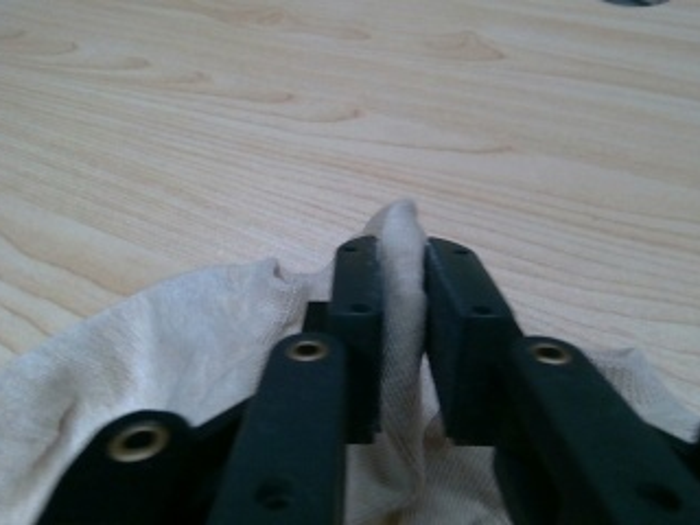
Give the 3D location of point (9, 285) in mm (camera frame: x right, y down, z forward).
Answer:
(-116, 8, 165)

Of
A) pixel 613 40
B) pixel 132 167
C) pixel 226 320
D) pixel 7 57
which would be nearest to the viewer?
pixel 226 320

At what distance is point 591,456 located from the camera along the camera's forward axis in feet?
0.167

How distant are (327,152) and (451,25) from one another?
109 millimetres

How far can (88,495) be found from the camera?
5.2 cm

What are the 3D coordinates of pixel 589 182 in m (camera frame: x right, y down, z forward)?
(0.088, -0.029, 0.171)

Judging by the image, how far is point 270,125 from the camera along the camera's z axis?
8.01 inches

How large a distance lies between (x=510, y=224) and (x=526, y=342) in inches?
3.87

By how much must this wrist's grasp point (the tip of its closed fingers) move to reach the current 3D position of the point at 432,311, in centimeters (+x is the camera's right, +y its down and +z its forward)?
(0.4, 0.3, -2.0)

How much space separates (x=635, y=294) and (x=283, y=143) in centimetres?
14.0

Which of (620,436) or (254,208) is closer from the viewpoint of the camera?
(620,436)

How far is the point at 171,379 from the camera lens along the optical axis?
4.70 inches

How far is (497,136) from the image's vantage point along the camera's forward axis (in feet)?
0.619

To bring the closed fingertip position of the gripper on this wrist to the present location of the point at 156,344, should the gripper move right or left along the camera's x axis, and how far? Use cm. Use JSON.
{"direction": "left", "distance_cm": 6.2}

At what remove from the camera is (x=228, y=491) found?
0.049m

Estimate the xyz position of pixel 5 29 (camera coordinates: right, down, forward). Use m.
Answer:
(-0.195, -0.132, 0.273)

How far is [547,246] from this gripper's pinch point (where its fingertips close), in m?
0.071

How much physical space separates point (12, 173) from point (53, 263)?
0.196 feet

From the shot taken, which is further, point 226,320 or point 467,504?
point 226,320

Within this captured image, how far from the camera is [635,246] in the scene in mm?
153

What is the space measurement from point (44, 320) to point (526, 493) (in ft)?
0.503

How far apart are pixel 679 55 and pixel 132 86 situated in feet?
0.838

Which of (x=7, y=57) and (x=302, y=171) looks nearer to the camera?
(x=302, y=171)

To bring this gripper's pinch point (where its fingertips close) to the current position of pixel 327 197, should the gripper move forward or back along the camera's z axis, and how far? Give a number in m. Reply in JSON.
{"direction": "forward", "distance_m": 0.064}

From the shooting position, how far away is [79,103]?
8.84 inches

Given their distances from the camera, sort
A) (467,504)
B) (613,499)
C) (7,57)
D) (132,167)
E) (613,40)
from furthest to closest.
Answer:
(7,57), (613,40), (132,167), (467,504), (613,499)

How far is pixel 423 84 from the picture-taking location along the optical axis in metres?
0.213
